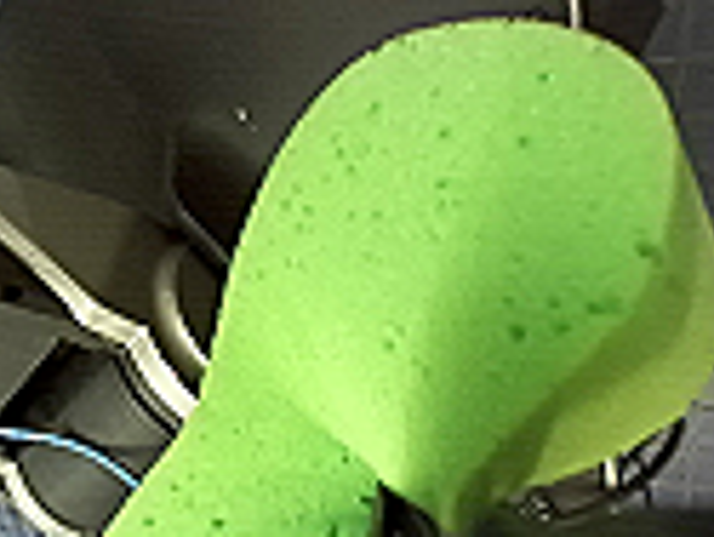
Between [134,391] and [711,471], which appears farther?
[711,471]

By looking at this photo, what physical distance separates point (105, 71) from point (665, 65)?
485 mm

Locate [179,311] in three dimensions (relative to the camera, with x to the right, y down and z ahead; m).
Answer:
(-0.086, 0.021, 0.238)

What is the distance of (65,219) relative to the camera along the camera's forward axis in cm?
24.2

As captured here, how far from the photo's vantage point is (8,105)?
0.40 m

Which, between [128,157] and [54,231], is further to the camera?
[128,157]

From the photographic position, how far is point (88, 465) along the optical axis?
26.5 centimetres

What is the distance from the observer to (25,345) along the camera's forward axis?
0.757ft

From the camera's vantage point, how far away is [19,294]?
0.22 m

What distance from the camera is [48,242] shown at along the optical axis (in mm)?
228

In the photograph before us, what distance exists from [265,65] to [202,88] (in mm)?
45

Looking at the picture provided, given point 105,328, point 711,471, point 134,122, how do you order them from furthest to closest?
point 711,471, point 134,122, point 105,328

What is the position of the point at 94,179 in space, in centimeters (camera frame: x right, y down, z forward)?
(-19.9, -6.7, 36.8)

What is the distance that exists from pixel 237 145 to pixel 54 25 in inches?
7.78

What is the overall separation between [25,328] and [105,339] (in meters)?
0.04

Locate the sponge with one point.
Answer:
[471,259]

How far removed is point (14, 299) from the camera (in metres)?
0.22

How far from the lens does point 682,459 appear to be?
23.48 inches
